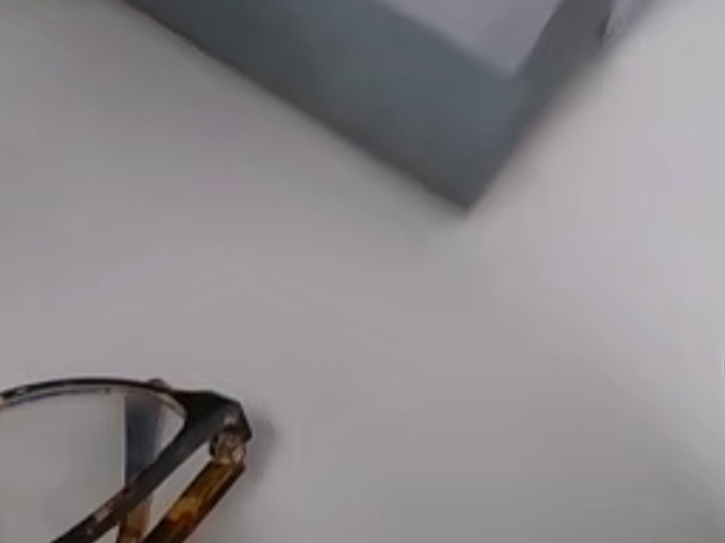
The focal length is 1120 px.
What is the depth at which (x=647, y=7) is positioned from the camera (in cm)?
26.6

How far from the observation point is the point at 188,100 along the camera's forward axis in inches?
9.01

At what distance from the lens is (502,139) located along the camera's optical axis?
21.9cm

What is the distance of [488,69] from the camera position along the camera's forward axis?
204 mm

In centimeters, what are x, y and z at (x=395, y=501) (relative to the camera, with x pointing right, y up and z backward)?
(0.5, -3.8, -18.2)

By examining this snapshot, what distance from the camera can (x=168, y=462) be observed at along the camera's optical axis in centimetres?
17.3

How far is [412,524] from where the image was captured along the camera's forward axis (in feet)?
0.590

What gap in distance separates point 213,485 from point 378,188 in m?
0.076

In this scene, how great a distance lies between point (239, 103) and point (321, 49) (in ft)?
0.074

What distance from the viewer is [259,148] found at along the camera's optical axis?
225 millimetres

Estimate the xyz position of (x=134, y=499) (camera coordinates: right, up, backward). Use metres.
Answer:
(-0.035, -0.035, -0.168)

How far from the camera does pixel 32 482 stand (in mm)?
171

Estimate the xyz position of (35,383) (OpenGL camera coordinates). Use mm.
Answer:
(-55, -19, -182)

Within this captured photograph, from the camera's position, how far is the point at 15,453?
6.84 inches
